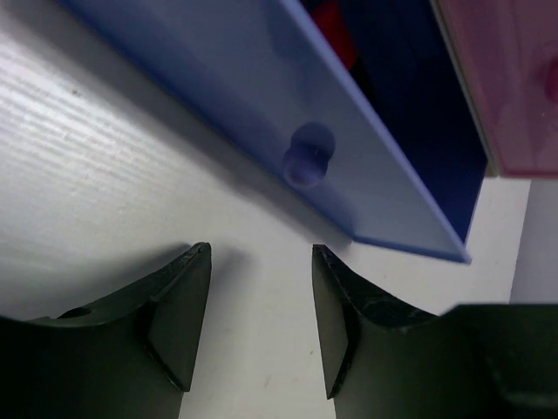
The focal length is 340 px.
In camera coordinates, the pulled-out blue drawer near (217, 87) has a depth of 129 mm.
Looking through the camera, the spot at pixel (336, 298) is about 89 mm away.
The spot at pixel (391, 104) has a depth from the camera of 252 mm.
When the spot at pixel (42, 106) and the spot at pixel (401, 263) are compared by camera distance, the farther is the spot at pixel (401, 263).
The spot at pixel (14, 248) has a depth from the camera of 109 mm.
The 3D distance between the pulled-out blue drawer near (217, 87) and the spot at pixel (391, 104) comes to 168 mm.
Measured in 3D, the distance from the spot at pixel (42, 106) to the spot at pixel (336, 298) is 111 mm.
